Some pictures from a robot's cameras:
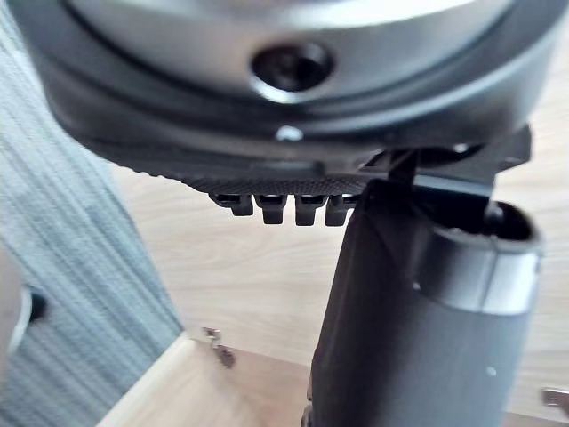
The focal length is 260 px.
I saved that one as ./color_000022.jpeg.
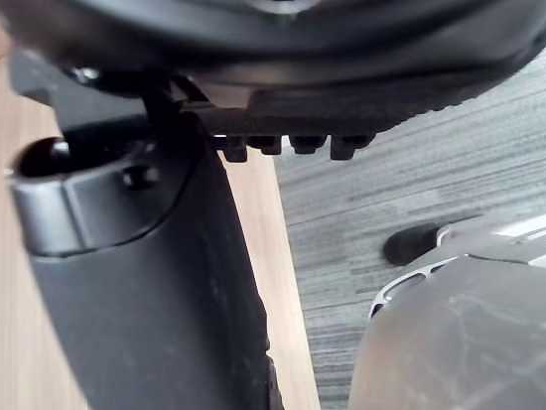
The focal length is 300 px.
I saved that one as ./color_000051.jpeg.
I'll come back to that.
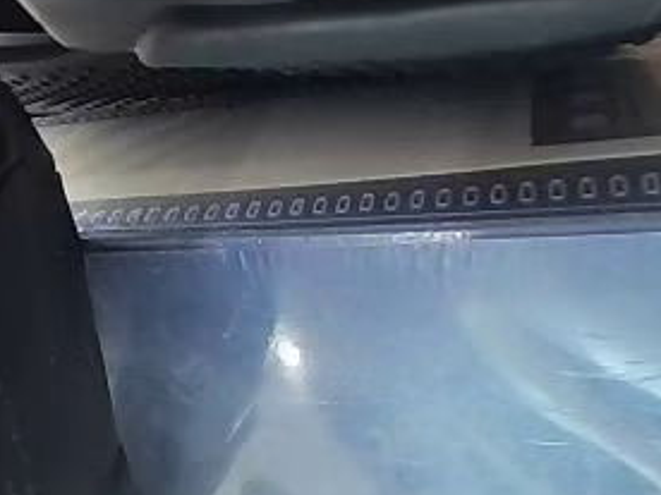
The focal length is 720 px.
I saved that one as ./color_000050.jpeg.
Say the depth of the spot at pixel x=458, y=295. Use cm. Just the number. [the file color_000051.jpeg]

14.1

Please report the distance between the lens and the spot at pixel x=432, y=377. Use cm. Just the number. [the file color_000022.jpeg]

4.6

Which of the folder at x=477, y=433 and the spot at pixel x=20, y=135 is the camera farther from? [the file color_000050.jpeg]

folder at x=477, y=433

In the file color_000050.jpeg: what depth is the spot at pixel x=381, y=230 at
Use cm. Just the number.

8.4

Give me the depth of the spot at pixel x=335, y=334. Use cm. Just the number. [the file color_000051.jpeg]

60.5

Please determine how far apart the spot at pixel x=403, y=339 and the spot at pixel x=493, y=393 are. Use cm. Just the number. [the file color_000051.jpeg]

4.7

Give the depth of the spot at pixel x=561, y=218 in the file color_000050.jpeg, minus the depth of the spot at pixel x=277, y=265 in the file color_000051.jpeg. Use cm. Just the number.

-55.0

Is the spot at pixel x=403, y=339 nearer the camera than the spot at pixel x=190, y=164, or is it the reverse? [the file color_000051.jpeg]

spot at pixel x=190, y=164

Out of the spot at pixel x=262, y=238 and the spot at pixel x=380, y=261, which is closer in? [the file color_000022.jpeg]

spot at pixel x=380, y=261

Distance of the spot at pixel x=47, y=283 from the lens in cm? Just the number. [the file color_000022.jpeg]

54.8

